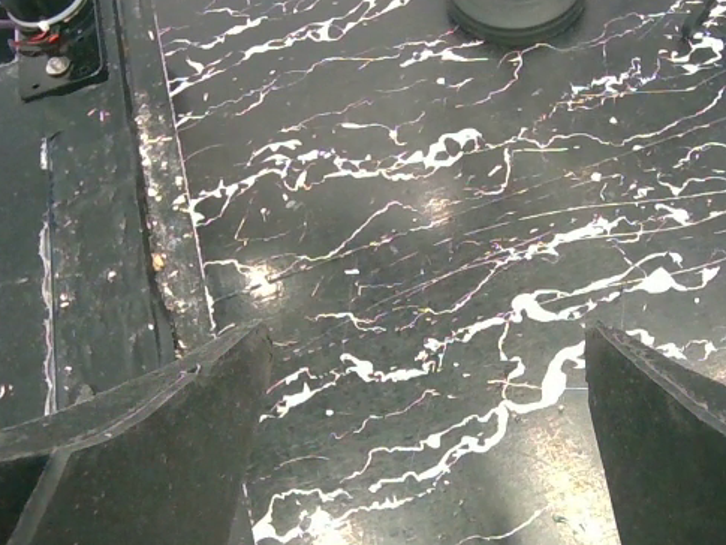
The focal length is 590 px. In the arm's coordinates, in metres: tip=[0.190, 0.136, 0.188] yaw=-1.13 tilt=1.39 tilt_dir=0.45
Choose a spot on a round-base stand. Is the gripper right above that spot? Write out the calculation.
Round-base stand: pixel (505, 9)
Spot straight below the gripper: (460, 470)
Error right in the picture: about 0.044 m
Error up in the picture: about 0.328 m
Picture right, in the arm's axes = (cos(yaw), sin(yaw)) = (cos(-1.13), sin(-1.13)) = (0.427, -0.904)
Picture up, in the arm's axes = (-sin(yaw), cos(yaw)) = (0.904, 0.427)
Move = error right * picture right + error up * picture up = 0.044 * (0.427, -0.904) + 0.328 * (0.904, 0.427) = (0.315, 0.100) m
New position = tip + move = (0.190, 0.136) + (0.315, 0.100) = (0.505, 0.236) m
Distance to move = sqrt(0.315^2 + 0.100^2) = 0.330 m
Lined up (within 0.02 m)? 0.330 >= 0.02, so no
